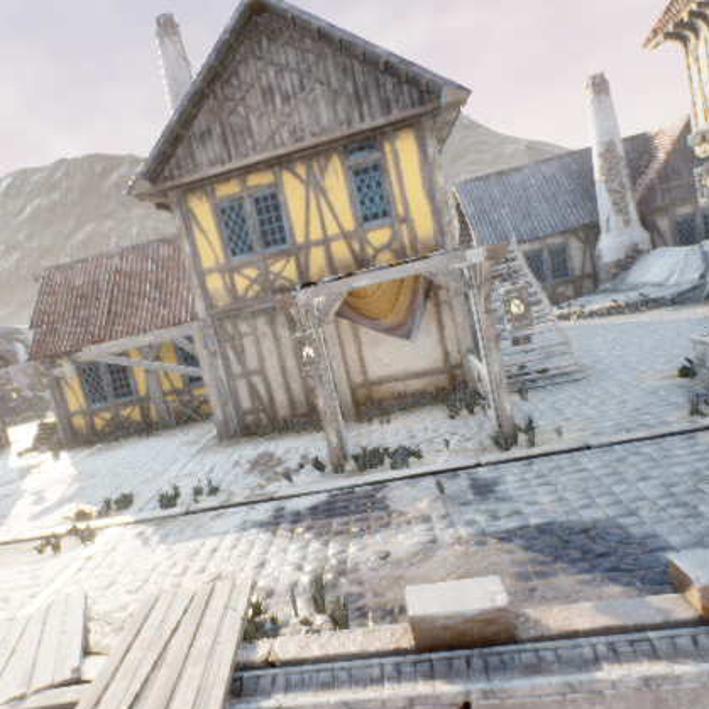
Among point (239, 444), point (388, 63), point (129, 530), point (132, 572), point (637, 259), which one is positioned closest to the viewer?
point (132, 572)

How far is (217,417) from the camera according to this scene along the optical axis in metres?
12.6

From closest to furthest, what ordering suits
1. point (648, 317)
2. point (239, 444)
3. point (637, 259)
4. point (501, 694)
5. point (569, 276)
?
1. point (501, 694)
2. point (239, 444)
3. point (648, 317)
4. point (637, 259)
5. point (569, 276)

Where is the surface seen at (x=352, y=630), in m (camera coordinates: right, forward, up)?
(-0.04, 4.49, -2.29)

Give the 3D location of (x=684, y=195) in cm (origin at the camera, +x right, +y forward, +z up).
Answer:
(1173, 2156, 575)

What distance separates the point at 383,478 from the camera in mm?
8085

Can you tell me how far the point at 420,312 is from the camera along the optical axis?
12.1m

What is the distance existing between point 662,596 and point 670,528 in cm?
140

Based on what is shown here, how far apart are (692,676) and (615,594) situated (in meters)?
1.00

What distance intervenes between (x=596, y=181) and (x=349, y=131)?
543 inches

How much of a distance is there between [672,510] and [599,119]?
62.2ft

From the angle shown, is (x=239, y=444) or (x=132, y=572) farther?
(x=239, y=444)

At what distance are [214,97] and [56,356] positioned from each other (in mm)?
9349

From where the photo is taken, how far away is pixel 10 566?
296 inches

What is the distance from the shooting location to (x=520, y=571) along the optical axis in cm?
524

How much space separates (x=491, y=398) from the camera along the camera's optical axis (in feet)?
30.2

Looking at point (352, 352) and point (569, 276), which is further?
point (569, 276)

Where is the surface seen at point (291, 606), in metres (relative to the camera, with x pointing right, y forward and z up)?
(-0.64, 5.25, -2.49)

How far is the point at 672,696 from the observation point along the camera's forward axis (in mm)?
3718

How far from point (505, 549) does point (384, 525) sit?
1.52m

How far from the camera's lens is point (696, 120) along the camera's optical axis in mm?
14283

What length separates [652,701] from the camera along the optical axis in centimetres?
373

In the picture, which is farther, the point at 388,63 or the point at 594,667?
the point at 388,63
